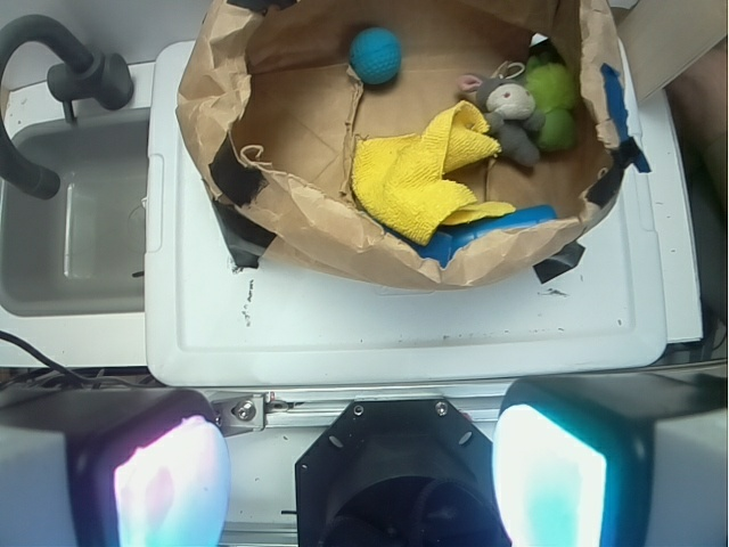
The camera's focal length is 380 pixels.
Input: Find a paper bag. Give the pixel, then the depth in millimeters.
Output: column 301, row 217, 172 millimeters
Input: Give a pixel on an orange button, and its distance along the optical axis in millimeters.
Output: I can't tell, because I don't see any orange button.
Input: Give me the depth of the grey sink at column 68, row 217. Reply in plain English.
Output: The image puts the grey sink at column 68, row 217 at a depth of 380 millimeters.
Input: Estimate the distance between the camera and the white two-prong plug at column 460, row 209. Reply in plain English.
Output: I don't see a white two-prong plug.
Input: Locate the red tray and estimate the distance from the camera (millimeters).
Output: I'd need a view that shows the red tray, and this one doesn't.
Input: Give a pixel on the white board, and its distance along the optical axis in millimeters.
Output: column 398, row 320, 282 millimeters
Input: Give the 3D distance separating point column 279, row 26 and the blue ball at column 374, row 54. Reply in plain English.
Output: A straight line from point column 279, row 26 to the blue ball at column 374, row 54 would be 72 millimeters long.
